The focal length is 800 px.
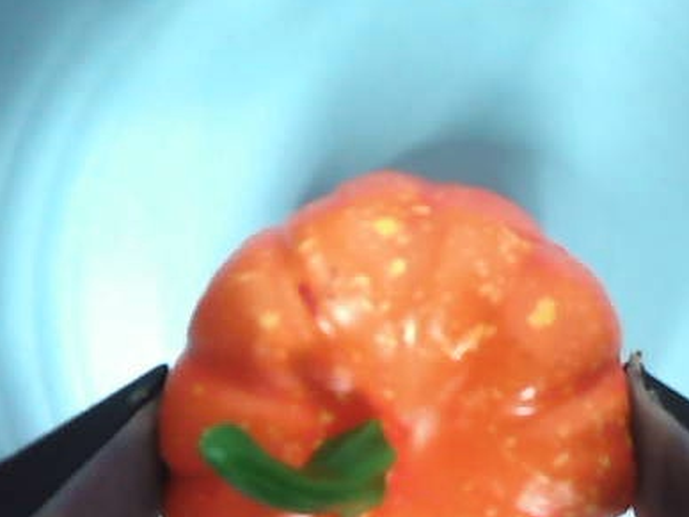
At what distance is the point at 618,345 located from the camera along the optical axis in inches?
4.77

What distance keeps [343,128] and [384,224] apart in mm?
55

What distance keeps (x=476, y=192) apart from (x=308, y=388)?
0.044 metres

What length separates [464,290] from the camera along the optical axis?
0.375 feet

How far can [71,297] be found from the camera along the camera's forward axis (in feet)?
0.572

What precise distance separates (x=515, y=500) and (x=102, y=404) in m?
0.059

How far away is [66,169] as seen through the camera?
170 millimetres

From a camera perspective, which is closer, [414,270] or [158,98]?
[414,270]

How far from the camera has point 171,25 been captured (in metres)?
0.166

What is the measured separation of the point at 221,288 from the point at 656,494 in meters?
0.069

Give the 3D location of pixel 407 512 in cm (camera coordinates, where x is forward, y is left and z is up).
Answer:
(11.1, -0.9, -3.5)

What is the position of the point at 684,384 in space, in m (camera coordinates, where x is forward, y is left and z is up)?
(0.167, -0.072, -0.027)

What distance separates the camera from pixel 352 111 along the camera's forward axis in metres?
0.168

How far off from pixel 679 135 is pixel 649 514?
82 mm

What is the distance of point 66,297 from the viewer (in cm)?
17.4

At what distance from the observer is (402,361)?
0.111 meters

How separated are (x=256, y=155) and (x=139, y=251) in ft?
0.106

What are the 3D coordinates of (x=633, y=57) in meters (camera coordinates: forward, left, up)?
(0.160, -0.059, 0.041)

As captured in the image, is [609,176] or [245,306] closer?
[245,306]

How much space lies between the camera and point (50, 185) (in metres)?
0.170

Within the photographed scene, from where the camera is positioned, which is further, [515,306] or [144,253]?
[144,253]
